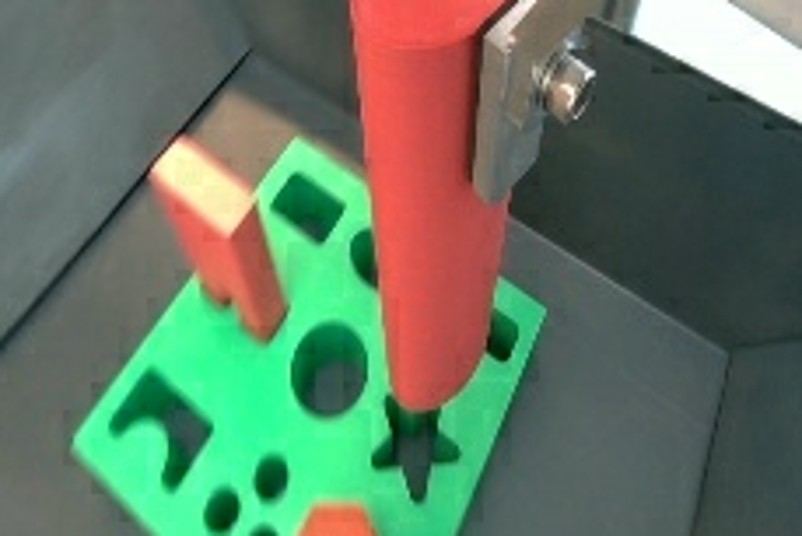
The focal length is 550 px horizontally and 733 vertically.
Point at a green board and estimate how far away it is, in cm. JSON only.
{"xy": [218, 443], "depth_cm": 34.6}
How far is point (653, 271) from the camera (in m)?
0.43
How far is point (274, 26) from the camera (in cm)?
53.2
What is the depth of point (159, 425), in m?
0.39
